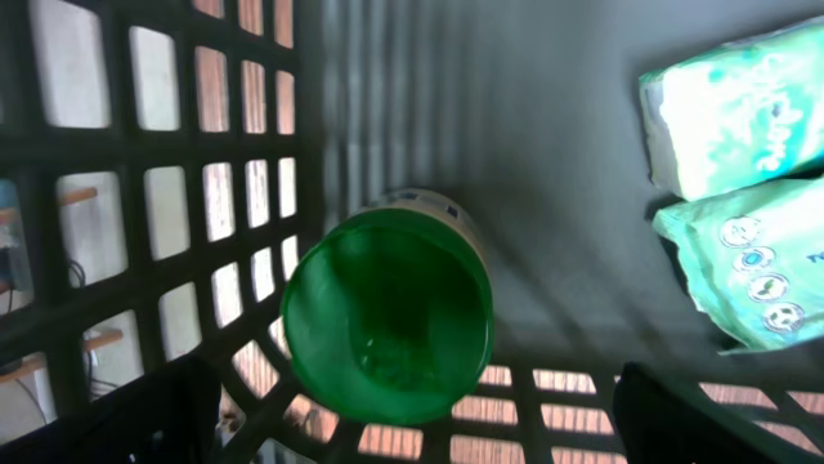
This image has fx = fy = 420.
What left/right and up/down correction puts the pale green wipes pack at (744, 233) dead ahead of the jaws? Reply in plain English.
Adjust 0.132 metres to the right and 0.000 metres up.
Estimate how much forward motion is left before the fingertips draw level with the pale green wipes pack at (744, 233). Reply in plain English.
Something like 0.077 metres.
